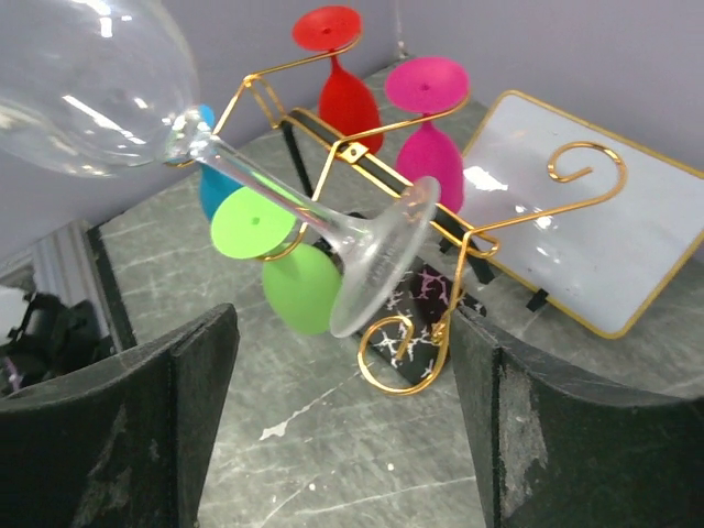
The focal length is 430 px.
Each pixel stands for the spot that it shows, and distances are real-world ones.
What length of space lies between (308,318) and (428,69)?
26.8 centimetres

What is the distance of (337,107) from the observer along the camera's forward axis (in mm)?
523

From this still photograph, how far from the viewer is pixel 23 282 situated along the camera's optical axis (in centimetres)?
74.2

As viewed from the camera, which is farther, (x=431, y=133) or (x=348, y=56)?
(x=348, y=56)

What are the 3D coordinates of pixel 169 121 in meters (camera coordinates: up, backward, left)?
(0.045, -0.139, 0.062)

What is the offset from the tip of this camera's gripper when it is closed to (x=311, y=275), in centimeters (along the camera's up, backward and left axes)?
(0.3, -26.5, 4.3)

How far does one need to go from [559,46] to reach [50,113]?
627mm

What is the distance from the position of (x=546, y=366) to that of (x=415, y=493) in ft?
1.50

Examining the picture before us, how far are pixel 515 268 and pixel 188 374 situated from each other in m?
0.53

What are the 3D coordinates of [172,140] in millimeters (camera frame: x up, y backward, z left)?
(40, -143, 63)

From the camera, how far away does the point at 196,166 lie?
0.84 m

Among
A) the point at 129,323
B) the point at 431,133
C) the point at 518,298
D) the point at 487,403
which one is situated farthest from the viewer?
the point at 129,323

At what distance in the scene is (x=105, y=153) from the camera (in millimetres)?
133

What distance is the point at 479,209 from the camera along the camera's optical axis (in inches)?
23.54

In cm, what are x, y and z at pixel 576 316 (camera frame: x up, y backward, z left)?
(-6.8, -52.9, -26.6)

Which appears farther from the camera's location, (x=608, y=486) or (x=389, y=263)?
(x=389, y=263)

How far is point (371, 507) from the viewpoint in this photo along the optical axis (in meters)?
0.48

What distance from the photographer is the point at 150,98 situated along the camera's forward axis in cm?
13.1

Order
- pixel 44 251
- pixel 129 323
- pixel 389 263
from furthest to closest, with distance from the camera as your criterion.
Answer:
pixel 44 251, pixel 129 323, pixel 389 263

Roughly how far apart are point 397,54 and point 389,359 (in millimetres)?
682

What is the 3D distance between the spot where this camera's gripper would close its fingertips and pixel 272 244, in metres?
0.20

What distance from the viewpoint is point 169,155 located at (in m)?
0.15

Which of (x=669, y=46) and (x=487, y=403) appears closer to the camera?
(x=487, y=403)

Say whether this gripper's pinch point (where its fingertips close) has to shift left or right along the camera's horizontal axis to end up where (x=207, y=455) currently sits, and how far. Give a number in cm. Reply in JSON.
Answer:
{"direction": "left", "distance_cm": 3.9}

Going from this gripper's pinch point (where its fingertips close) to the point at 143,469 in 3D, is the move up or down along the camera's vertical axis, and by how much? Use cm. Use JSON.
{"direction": "down", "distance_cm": 2.2}

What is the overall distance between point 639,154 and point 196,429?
1.858ft

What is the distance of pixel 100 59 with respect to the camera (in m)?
0.12
